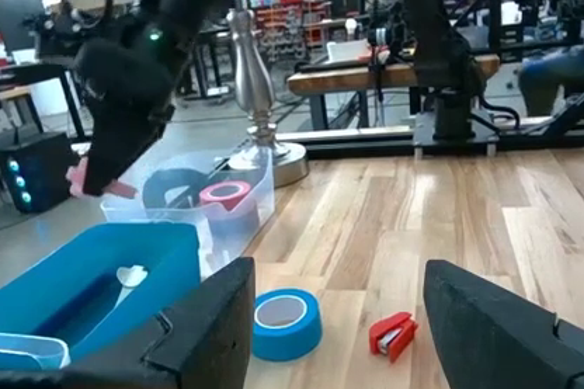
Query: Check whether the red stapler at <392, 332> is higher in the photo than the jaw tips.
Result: No.
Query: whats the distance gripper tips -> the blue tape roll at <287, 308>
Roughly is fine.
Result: Around 28 centimetres.
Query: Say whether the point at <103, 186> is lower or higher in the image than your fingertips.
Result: Higher.
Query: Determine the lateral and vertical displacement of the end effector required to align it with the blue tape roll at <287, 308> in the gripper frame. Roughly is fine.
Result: 2 centimetres left / 15 centimetres down.
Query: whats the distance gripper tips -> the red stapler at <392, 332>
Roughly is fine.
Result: Around 26 centimetres.
